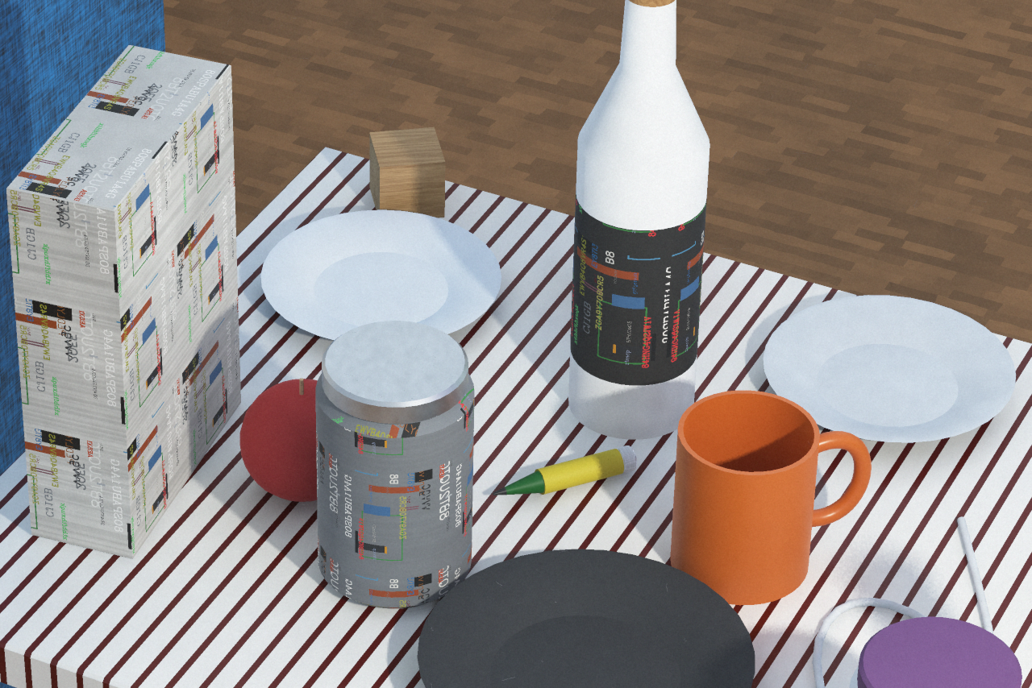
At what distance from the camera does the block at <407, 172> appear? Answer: That's 2.32m.
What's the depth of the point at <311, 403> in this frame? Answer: The point at <311, 403> sits about 2.07m away.
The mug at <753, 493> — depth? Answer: 1.98m from the camera.
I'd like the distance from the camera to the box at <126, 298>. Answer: I'd say 1.96m.
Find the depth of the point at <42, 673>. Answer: Estimated at 1.99m.
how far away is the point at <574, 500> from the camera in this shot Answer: Depth: 2.10m.
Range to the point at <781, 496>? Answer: I'd estimate 1.99m.
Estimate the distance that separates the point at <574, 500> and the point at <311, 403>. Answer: Best guess: 0.17m.
